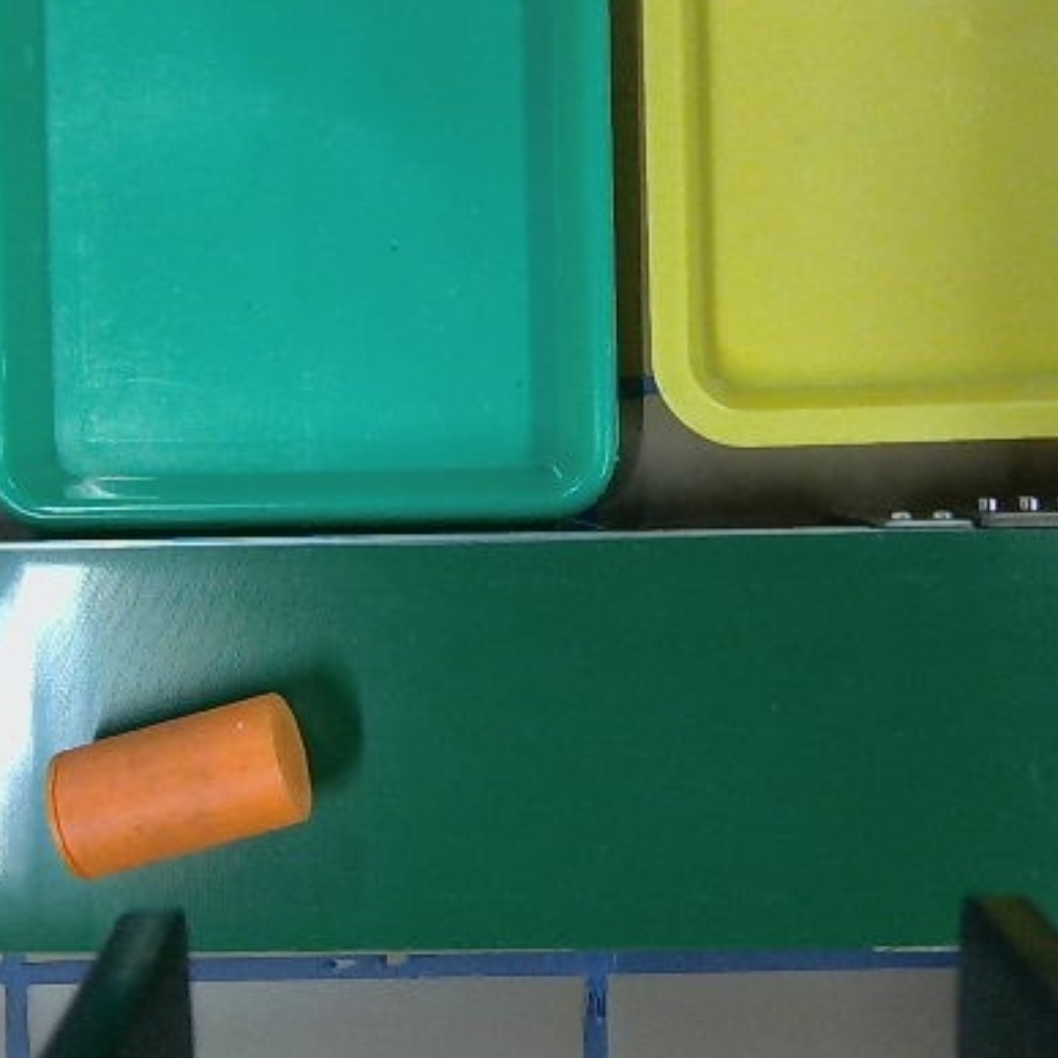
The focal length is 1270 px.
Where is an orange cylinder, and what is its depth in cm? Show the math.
Location: (184, 786)
Opposite edges: (50, 823), (304, 752)
Span in pixels = sqrt((304 - 50)^2 + (823 - 752)^2) = 264 px
Real span ≈ 9.1 cm
Distance from the camera = focal length * real span / span in pixels = 1270 * 9.1 / 264 = 43.8 cm
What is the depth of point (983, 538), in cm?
45.0
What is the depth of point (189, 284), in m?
0.522
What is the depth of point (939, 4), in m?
0.510
